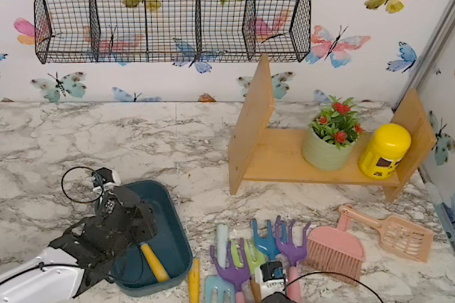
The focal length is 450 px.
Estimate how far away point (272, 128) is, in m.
1.19
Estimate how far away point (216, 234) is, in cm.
98.4
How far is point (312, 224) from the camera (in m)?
1.00
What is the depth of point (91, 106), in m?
1.25
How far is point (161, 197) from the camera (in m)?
1.00
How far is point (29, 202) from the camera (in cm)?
105.5
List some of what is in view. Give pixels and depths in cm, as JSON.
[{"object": "teal shovel yellow handle", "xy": [161, 274], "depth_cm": 91.1}, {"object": "potted red flower plant", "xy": [333, 134], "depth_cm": 92.1}, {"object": "yellow plastic jar", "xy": [391, 143], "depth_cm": 92.3}, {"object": "teal plastic storage box", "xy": [172, 244], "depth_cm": 96.6}, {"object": "wooden shelf", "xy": [258, 153], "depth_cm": 104.7}, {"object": "pink dustpan scoop", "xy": [415, 242], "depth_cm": 98.2}]
